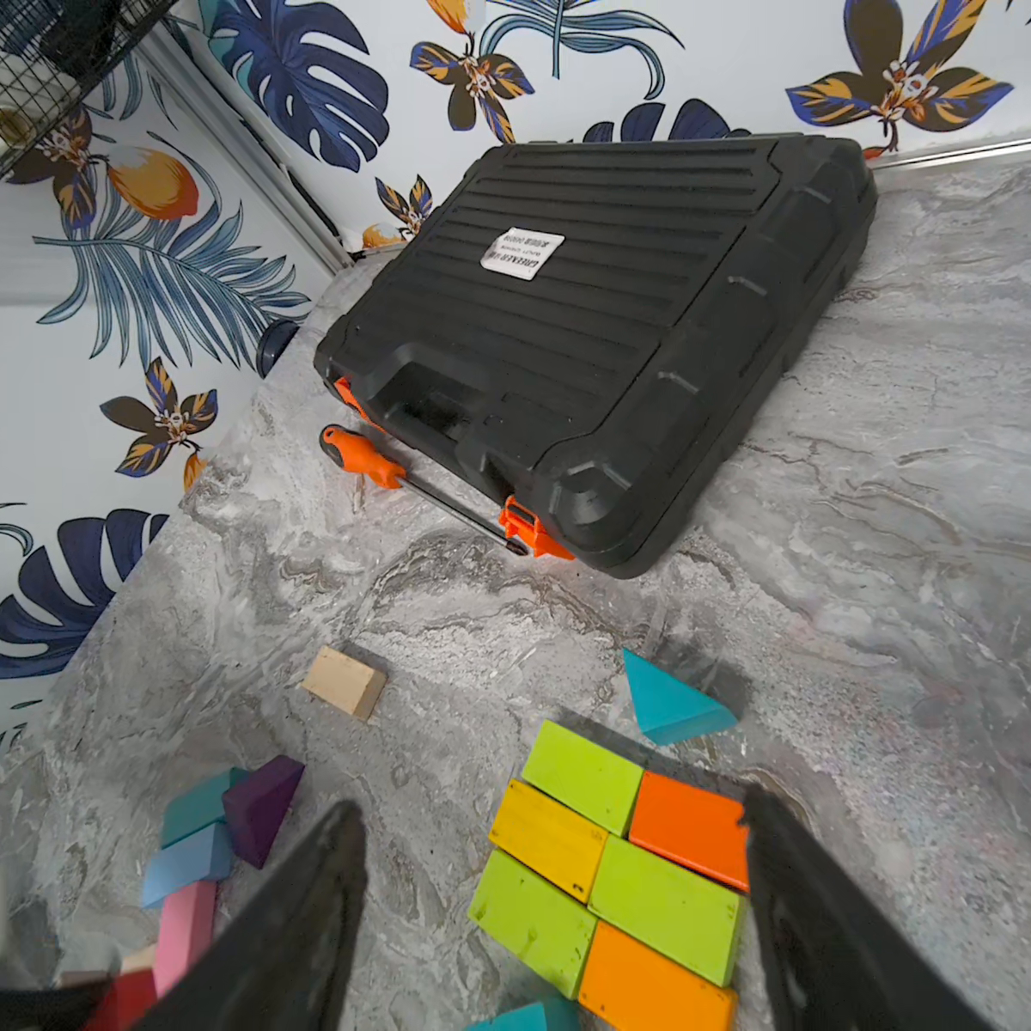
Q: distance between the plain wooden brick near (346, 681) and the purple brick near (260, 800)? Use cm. 8.0 cm
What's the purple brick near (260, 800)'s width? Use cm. 3.9 cm
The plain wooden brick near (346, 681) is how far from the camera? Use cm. 38.0 cm
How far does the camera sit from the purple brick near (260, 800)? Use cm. 35.7 cm
